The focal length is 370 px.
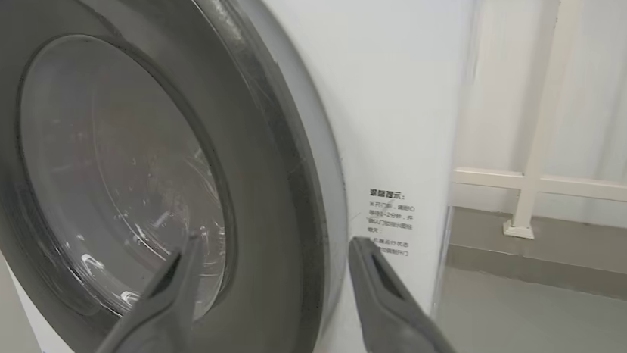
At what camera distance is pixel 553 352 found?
80.2cm

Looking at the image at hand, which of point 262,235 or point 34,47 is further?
point 34,47

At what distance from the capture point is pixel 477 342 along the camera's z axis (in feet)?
2.677

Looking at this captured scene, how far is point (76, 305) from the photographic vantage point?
410 mm

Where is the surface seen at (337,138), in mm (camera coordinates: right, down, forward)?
(15, -26, 257)

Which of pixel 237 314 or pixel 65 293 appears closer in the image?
pixel 237 314

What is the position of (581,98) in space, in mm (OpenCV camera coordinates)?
(652, -190, 994)

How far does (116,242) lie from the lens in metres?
0.433

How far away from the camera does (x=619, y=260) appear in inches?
40.38

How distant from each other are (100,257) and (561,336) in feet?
3.066

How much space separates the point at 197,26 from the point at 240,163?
91mm

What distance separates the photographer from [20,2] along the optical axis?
10.88 inches

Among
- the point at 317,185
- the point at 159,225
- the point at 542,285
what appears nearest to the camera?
the point at 317,185

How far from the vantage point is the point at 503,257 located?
3.304 ft

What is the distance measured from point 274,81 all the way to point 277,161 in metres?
0.049

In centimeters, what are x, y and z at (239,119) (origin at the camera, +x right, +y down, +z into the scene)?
(-4.9, -3.7, 23.6)

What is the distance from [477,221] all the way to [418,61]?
100.4 cm

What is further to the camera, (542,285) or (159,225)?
(542,285)

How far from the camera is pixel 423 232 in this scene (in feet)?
0.842

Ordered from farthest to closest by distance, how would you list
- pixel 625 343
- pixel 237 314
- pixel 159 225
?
pixel 625 343
pixel 159 225
pixel 237 314

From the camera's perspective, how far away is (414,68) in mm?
227

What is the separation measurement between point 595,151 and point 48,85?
3.911 ft

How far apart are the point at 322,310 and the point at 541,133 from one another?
3.016 ft
